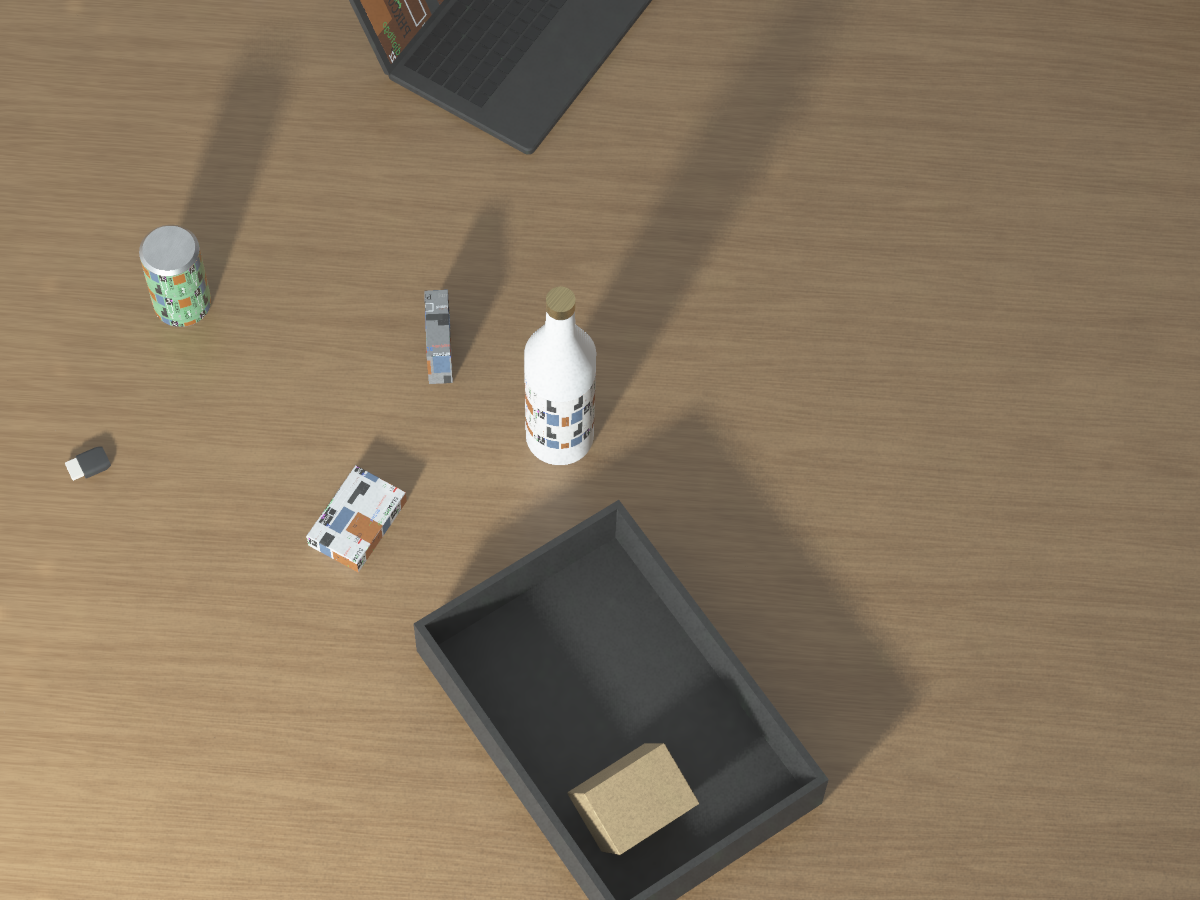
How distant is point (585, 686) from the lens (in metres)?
2.79

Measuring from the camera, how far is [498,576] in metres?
2.77

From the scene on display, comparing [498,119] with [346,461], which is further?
[498,119]

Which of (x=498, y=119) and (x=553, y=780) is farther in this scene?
(x=498, y=119)

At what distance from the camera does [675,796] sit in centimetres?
265.8

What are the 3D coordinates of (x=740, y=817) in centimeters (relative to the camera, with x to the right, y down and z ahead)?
(14.6, 38.2, 272.8)

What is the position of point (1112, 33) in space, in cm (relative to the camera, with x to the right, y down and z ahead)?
(62.3, -50.6, 319.0)

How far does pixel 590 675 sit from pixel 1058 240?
30.43 inches

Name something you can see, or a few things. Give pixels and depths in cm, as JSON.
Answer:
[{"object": "box", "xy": [633, 798], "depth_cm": 264.7}, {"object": "bottle", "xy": [560, 384], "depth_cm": 274.6}]

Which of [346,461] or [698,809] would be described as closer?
[698,809]

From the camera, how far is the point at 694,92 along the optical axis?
3.14 m

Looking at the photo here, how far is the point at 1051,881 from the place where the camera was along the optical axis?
2.71m

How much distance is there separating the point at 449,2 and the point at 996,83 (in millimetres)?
667

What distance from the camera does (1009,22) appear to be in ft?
10.48

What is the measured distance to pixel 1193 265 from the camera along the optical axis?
3.04m

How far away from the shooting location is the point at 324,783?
274.1 cm

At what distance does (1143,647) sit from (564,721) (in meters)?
0.63

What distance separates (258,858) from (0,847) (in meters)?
0.27
